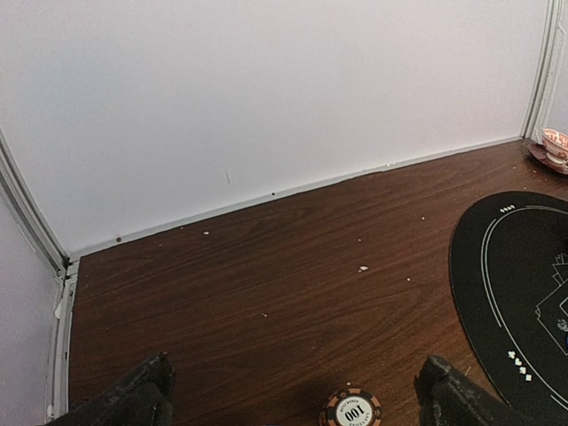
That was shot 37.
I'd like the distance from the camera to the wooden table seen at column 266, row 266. 35.1 centimeters
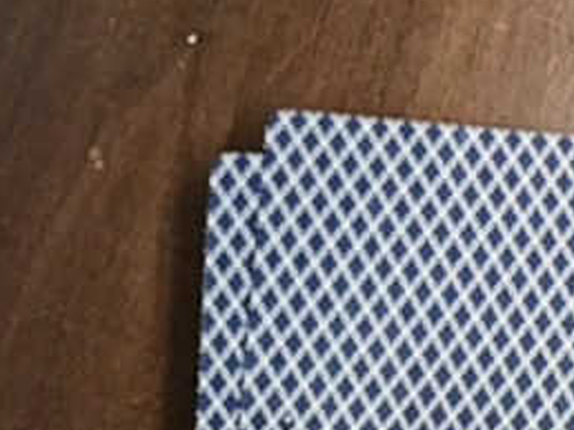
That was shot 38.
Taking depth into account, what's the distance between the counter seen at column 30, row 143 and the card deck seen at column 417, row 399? 8.6 centimeters
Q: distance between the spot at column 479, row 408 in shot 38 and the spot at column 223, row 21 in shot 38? 8.3 centimeters
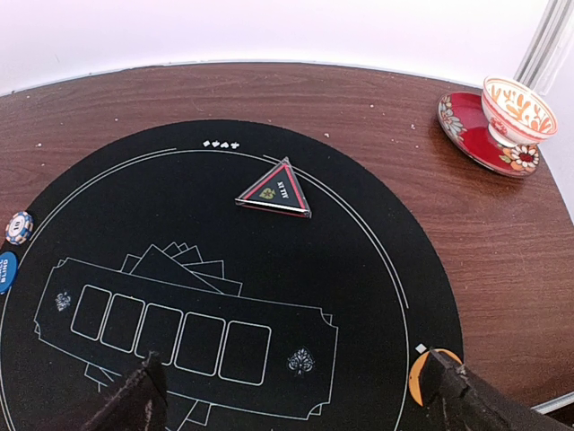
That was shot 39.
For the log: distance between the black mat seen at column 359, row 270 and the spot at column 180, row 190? 18.4 centimeters
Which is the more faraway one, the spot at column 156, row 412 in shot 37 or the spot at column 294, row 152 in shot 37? the spot at column 294, row 152 in shot 37
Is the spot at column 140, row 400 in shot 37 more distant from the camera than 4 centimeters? yes
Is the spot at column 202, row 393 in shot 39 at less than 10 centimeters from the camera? no
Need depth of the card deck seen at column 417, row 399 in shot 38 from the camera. 11.2 centimeters
